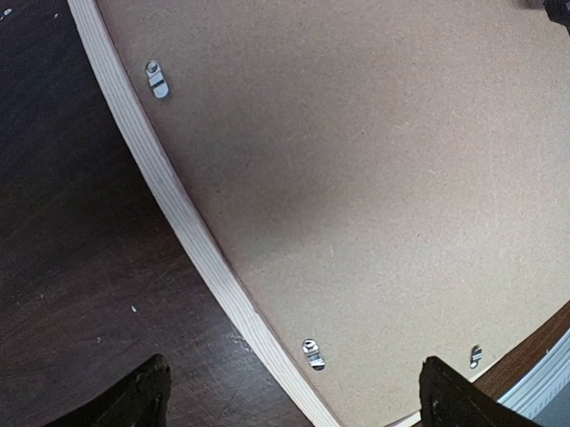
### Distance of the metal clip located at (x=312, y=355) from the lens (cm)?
16.8 cm

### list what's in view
brown board, pale frame, small metal clips, dark wood surface, black gripper tips

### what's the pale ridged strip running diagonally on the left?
It's one side of a frame around the flat panel.

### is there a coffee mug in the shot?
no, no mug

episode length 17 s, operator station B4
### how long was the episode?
The episode was 17 s long.

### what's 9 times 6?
9 times 6 is 54.

